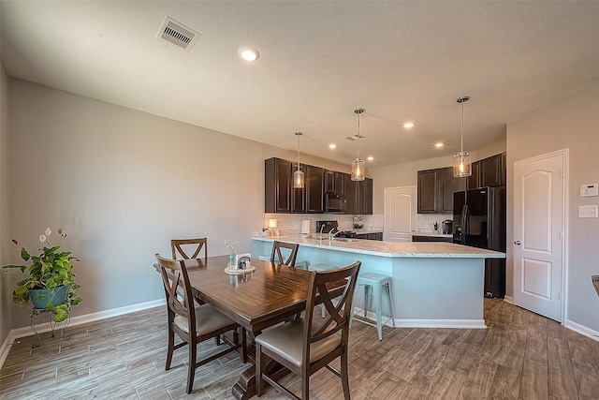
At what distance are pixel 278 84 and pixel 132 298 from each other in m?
3.28

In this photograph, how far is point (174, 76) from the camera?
248cm

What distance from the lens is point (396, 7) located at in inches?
63.8

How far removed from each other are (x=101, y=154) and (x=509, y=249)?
582 cm

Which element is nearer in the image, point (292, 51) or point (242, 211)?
point (292, 51)

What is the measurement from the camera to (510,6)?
5.28 feet

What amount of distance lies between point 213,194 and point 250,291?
2.61 meters

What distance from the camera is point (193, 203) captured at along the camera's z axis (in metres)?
3.81

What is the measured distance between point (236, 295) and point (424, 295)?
2294mm

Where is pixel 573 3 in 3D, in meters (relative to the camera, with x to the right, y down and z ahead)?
(1.79, -1.28, 1.60)

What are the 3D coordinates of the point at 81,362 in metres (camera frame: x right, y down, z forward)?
(-1.92, 1.42, 2.16)

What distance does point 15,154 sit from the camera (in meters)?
2.54

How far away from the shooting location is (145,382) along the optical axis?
190cm

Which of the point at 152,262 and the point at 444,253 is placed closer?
the point at 444,253

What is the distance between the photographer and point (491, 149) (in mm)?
4902

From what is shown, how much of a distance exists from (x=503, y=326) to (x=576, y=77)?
2.78m

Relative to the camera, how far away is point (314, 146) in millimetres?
5051

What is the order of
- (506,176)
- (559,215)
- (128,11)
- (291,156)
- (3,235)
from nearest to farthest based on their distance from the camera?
(128,11)
(3,235)
(559,215)
(506,176)
(291,156)

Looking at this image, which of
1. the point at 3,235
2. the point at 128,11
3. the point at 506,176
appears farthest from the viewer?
the point at 506,176

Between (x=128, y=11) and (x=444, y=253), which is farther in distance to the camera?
(x=444, y=253)

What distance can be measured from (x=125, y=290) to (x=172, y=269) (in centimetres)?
205

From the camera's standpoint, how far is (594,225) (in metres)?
2.63

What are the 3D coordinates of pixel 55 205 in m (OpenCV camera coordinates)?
(-2.74, 0.06, 2.75)
